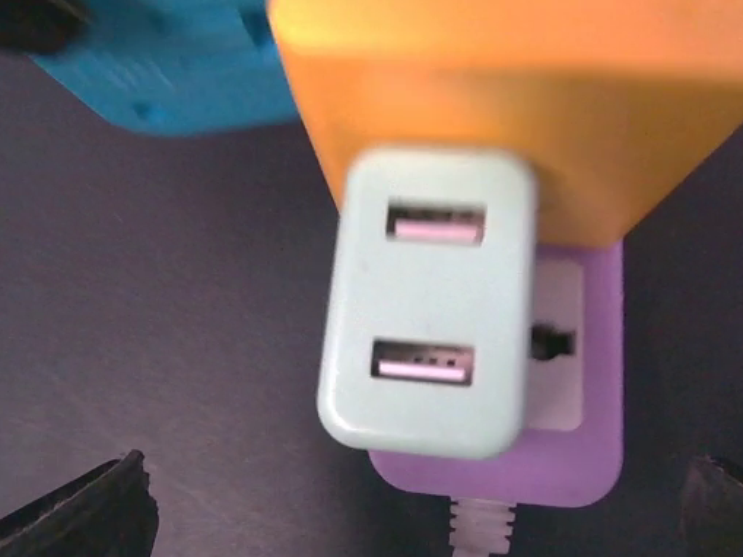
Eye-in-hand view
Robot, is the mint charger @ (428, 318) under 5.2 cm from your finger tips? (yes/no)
Yes
